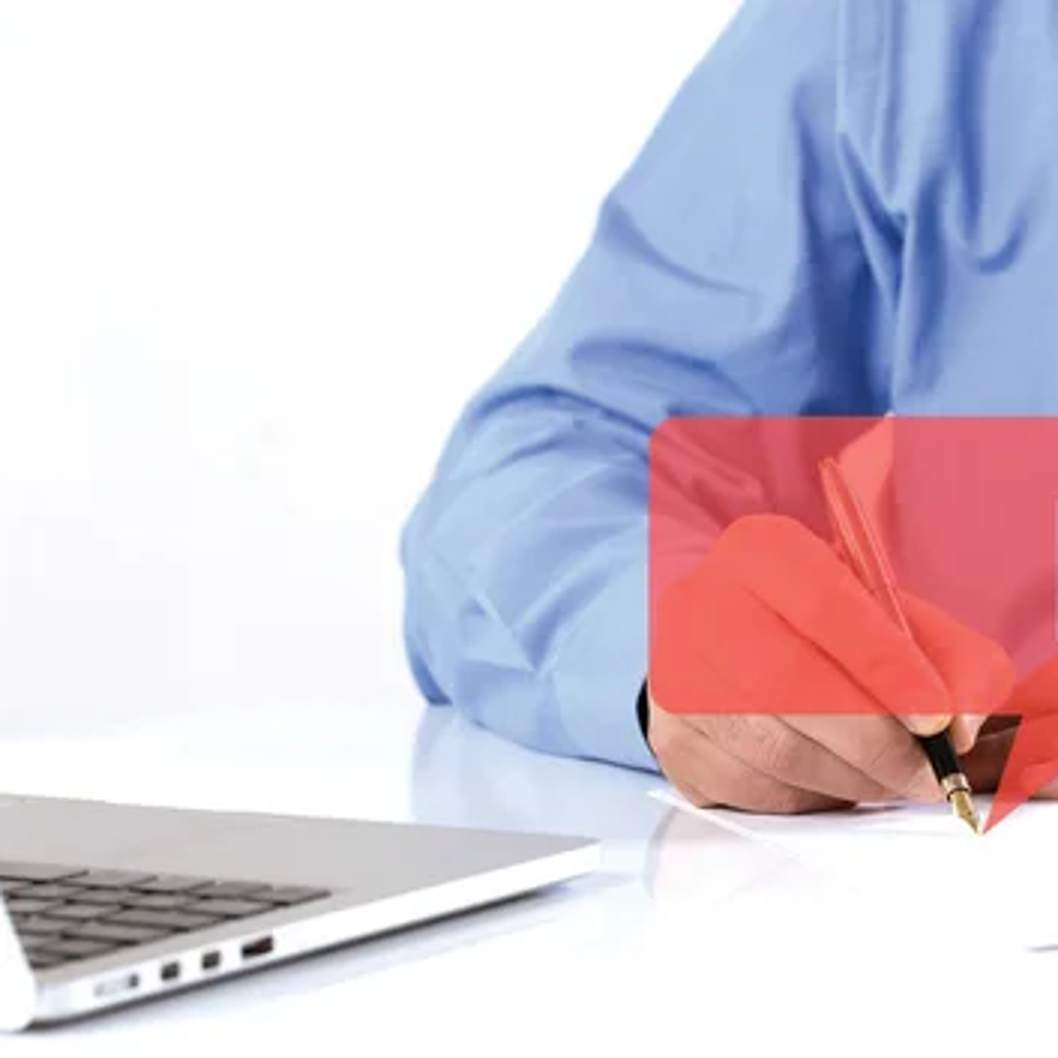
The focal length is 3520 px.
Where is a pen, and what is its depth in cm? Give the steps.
Location: (891, 603)
Edge pixels: (825, 460), (975, 831)
Size in pixels = sqrt((975 - 825)^2 + (831 - 460)^2) = 400 px
Physical size ≈ 11.8 cm
Depth = focal length * physical size / size in pixels = 3520 * 11.8 / 400 = 103.8 cm
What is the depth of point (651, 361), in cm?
138.0
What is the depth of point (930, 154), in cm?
137.8
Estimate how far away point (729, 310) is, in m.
1.394
